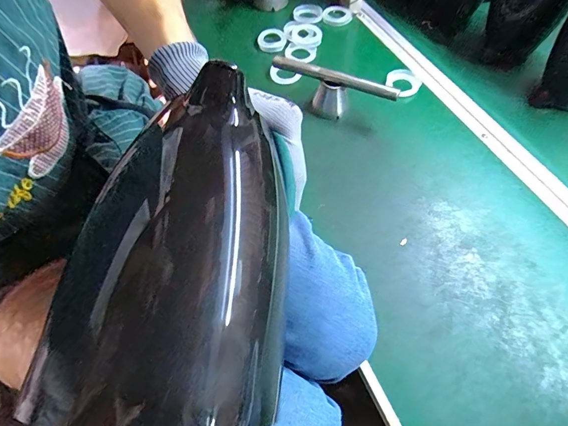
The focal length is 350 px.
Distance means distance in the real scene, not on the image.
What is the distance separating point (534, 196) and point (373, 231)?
24.2 cm

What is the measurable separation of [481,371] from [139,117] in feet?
1.534

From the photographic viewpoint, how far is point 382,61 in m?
0.692

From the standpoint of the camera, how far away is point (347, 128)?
0.560m

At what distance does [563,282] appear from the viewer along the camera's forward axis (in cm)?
39.8

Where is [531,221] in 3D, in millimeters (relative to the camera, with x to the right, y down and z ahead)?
(330, 11, 443)

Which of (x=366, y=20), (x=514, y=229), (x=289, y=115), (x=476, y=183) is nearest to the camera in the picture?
(x=289, y=115)

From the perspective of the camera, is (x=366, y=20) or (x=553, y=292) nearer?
(x=553, y=292)

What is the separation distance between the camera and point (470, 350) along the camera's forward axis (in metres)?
0.366

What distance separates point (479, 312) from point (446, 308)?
3.8 cm

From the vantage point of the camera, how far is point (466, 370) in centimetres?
35.8

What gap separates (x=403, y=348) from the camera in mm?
378

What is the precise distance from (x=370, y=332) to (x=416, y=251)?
179mm

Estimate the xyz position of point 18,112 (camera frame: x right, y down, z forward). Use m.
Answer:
(-0.178, -0.068, 0.251)

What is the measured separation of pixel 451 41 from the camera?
0.786m

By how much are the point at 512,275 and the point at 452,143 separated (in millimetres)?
225

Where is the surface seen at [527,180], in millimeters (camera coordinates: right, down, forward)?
(353, -47, 482)

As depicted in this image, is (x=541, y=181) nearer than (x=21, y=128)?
No

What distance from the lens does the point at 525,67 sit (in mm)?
608

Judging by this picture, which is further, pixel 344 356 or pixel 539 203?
pixel 539 203

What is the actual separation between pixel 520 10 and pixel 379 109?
32.9 cm

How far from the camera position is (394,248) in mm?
434

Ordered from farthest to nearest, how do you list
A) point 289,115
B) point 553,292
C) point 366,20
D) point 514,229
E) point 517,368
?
point 366,20, point 514,229, point 553,292, point 517,368, point 289,115
